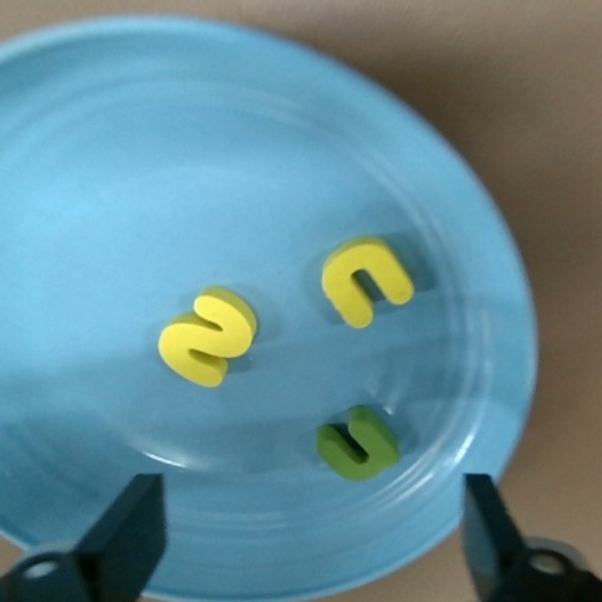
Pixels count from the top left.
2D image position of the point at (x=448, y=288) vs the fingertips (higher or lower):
higher
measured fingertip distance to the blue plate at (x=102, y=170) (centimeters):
10.9
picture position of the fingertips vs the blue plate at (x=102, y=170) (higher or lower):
lower
